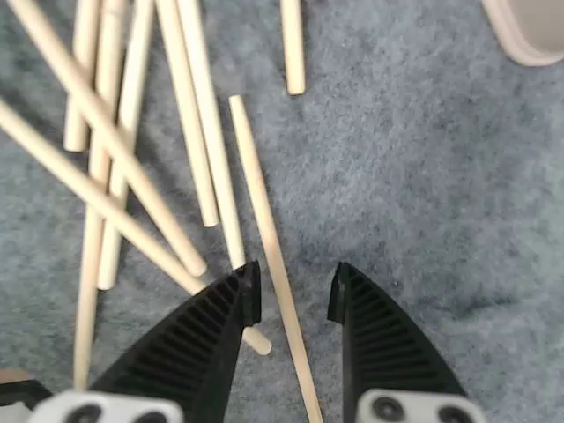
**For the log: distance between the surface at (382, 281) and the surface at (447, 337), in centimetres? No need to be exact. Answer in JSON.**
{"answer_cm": 4}

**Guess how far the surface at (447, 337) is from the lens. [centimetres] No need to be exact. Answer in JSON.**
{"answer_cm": 17}

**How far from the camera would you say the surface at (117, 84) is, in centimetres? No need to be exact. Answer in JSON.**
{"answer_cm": 12}

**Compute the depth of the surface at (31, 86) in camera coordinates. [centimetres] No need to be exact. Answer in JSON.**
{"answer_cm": 12}

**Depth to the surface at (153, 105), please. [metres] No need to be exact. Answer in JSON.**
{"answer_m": 0.13}

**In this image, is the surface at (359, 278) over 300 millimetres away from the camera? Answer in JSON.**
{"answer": false}

